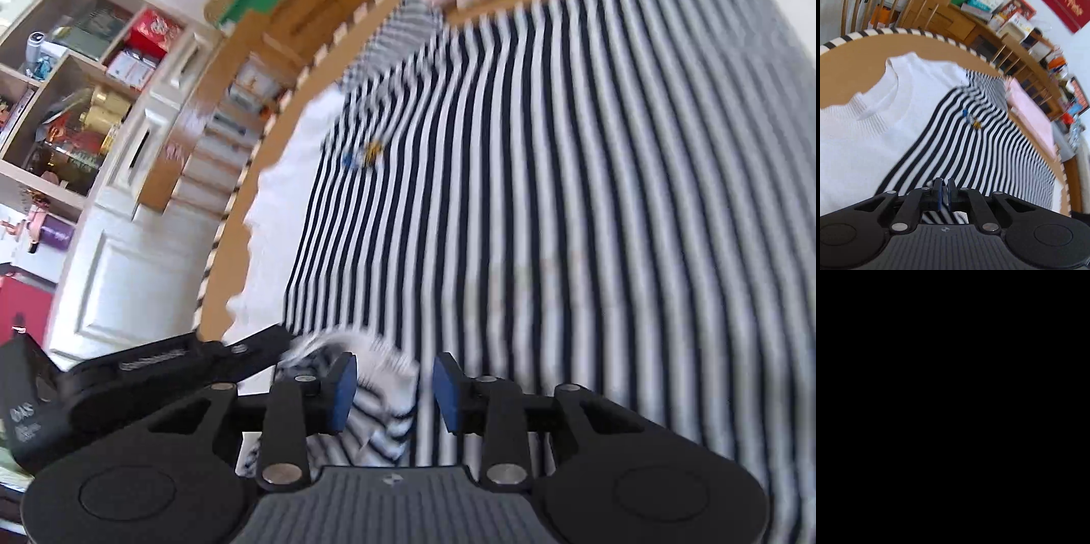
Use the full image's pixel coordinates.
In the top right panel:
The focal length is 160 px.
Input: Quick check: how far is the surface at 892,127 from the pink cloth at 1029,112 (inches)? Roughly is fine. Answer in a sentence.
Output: It's about 17 inches.
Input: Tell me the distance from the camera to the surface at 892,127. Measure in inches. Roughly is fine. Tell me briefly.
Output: Roughly 8 inches.
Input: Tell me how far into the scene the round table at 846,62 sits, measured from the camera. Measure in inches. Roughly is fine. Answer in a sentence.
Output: Its depth is about 8 inches.
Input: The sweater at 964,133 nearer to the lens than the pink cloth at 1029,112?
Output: yes
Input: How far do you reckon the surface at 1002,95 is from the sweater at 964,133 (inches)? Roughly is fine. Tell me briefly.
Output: approx 8 inches
